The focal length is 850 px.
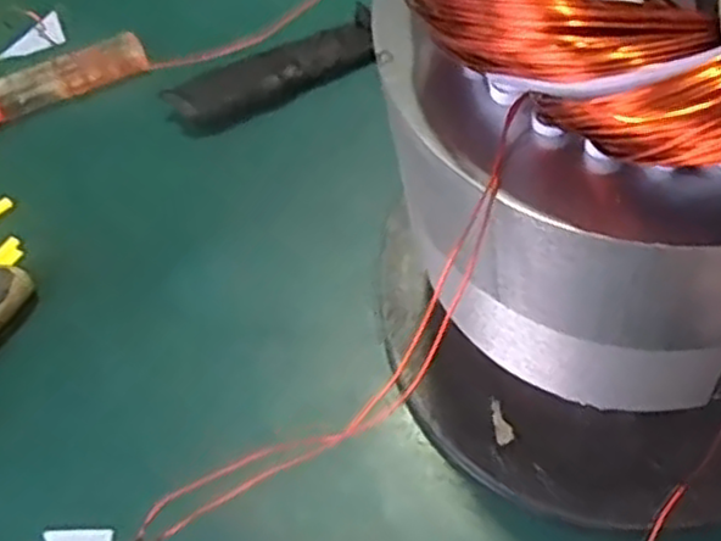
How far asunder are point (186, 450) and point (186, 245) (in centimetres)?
9.2

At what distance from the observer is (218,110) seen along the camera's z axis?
406 mm

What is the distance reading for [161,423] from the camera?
1.141ft

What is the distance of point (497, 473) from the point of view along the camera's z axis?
0.996 feet

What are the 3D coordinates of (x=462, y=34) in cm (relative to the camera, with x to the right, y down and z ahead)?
(2.2, -5.0, 17.9)

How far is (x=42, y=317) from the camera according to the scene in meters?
0.380

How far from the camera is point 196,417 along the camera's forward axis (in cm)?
34.6

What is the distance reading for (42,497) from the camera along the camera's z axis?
0.343m

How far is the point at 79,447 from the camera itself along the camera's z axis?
0.350 metres

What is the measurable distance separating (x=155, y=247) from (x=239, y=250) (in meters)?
0.038

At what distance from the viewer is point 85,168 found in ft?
1.347

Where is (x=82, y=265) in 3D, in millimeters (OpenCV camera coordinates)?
(-118, -2, 390)

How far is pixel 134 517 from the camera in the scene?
0.332 m

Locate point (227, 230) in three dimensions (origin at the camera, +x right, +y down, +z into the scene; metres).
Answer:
(-0.056, -0.017, 0.383)
